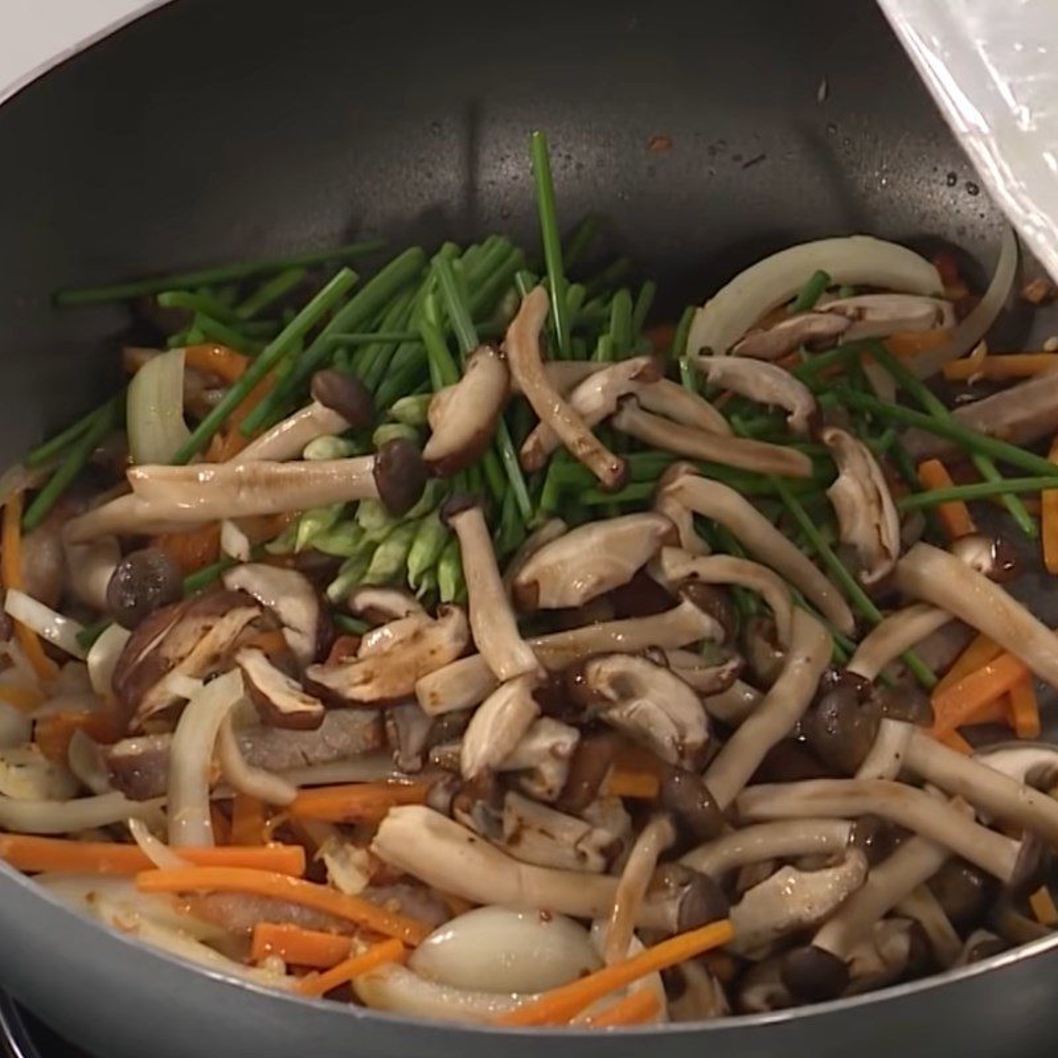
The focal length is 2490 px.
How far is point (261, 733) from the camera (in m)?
0.492
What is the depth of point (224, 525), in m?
0.525
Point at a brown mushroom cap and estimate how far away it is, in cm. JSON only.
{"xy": [400, 475], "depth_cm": 50.7}
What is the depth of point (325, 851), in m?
0.482
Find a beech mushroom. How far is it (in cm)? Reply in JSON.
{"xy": [566, 652], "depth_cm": 50.1}
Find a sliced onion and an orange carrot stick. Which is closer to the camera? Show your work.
Sliced onion: pixel (795, 275), depth ≈ 57.2 cm
Orange carrot stick: pixel (284, 892), depth ≈ 46.8 cm
Comparison: 46.8 < 57.2
Answer: orange carrot stick
